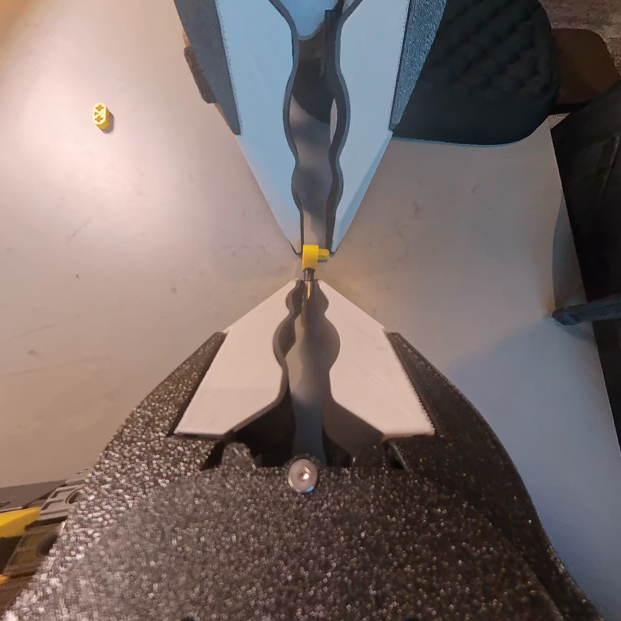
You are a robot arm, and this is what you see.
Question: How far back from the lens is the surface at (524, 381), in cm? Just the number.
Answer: 15.2

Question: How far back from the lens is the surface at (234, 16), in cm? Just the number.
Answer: 8.8

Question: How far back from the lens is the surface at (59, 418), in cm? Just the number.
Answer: 13.3

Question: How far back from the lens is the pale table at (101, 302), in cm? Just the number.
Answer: 14.6

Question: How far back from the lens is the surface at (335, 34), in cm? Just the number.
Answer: 9.4

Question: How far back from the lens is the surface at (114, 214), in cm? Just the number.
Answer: 15.5

